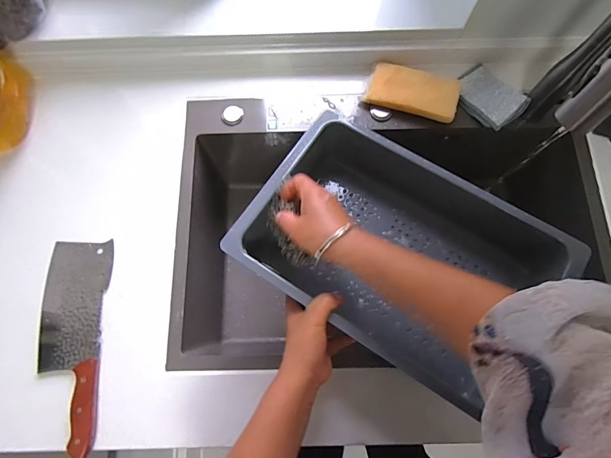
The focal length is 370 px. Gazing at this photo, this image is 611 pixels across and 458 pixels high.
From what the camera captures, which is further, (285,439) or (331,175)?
(331,175)

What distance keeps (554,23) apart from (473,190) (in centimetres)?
36.6

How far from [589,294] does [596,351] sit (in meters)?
0.046

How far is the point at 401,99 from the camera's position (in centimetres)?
61.4

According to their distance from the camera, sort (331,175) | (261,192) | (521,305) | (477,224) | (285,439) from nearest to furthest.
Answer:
(521,305), (285,439), (261,192), (477,224), (331,175)

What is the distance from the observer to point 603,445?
0.226 m

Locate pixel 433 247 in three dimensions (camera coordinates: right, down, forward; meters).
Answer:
(0.185, 0.027, 0.532)

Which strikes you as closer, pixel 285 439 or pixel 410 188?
pixel 285 439

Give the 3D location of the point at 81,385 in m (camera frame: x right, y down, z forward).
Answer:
(-0.313, 0.218, 0.514)

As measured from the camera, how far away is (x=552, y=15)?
59.7 centimetres

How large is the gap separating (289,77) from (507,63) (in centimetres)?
40.7

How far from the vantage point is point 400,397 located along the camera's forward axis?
2.013 ft

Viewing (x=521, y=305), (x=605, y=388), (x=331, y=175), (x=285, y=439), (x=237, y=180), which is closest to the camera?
(x=605, y=388)

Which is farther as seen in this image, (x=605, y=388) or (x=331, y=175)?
(x=331, y=175)

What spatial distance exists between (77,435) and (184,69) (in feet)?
2.171

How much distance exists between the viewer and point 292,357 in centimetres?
40.1

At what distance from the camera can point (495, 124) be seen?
0.608 meters

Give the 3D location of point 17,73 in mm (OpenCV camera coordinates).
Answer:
(-484, -261, 621)

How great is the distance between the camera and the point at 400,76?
2.038 feet

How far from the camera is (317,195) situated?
41.8 cm

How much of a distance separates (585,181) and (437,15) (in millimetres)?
395

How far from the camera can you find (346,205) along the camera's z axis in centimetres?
56.5

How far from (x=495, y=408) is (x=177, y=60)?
77.7 cm
